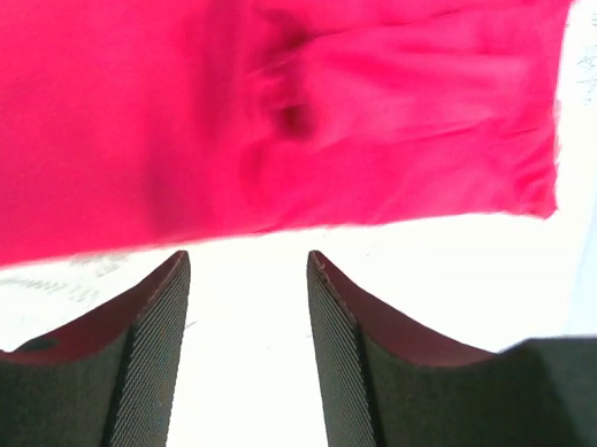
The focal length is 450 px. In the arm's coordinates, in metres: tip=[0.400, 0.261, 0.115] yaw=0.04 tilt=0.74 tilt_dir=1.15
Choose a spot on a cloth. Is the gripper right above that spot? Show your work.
Cloth: at (137, 84)
Where the gripper would land: (181, 200)
Offset right in the picture ≈ -0.019 m
Offset up in the picture ≈ 0.058 m
Picture right, in the arm's axes = (cos(yaw), sin(yaw)) = (cos(0.04), sin(0.04)) = (0.999, 0.040)
Picture up, in the arm's axes = (-sin(yaw), cos(yaw)) = (-0.040, 0.999)
Move = offset right * picture right + offset up * picture up = -0.019 * (0.999, 0.040) + 0.058 * (-0.040, 0.999) = (-0.021, 0.057) m
New position = tip + move = (0.400, 0.261) + (-0.021, 0.057) = (0.379, 0.318) m
Distance to move = sqrt((-0.021)^2 + 0.057^2) = 0.061 m
Lined up (within 0.02 m)? 0.061 >= 0.02, so no
